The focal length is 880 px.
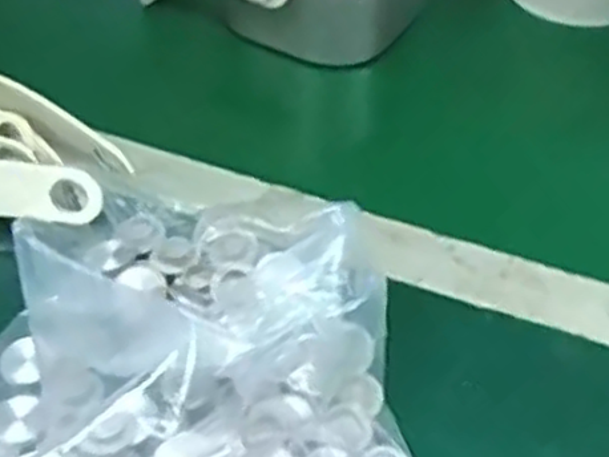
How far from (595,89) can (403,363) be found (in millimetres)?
375

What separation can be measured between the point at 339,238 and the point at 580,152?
405 mm

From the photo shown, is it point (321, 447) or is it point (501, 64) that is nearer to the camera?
point (321, 447)

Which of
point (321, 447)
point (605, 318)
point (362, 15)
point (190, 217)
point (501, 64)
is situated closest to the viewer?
point (321, 447)

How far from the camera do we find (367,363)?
16.05 inches

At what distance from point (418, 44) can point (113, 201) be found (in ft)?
0.864

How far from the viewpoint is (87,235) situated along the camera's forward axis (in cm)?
46.6

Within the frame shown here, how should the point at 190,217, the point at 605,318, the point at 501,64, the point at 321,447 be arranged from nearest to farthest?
the point at 321,447 → the point at 605,318 → the point at 190,217 → the point at 501,64

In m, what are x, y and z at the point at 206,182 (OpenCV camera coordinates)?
(-0.054, -0.026, 0.499)

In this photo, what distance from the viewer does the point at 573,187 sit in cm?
73.0

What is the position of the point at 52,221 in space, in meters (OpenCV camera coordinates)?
(-0.127, -0.004, 0.466)

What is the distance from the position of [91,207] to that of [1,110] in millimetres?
90

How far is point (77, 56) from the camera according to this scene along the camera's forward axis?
1424 mm

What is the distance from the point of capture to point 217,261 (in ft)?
1.485

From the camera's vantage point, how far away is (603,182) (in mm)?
723

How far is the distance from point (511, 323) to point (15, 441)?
0.232 metres

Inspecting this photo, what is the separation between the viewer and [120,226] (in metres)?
0.475

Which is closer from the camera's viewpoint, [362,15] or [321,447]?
[321,447]

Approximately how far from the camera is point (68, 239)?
1.508ft

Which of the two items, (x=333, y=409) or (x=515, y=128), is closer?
(x=333, y=409)

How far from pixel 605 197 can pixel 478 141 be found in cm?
13.2

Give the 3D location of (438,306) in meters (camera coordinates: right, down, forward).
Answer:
(0.067, 0.039, 0.440)

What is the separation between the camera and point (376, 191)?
0.692 meters
